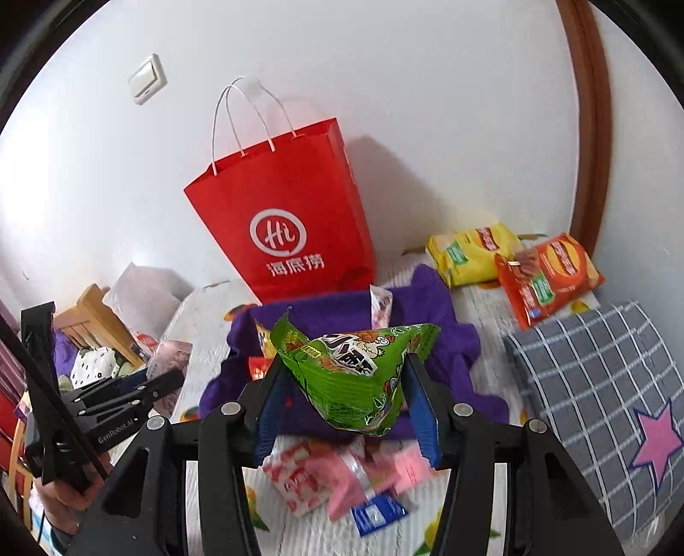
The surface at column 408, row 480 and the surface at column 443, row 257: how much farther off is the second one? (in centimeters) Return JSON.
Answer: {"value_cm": 19.5}
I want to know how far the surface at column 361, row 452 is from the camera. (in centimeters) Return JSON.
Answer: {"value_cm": 24.0}
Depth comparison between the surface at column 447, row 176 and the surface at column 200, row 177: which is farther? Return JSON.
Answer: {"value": "surface at column 447, row 176"}
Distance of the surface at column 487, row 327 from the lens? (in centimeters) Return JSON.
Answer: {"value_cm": 33.3}
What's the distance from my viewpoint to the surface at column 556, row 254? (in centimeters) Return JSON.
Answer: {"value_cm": 30.8}
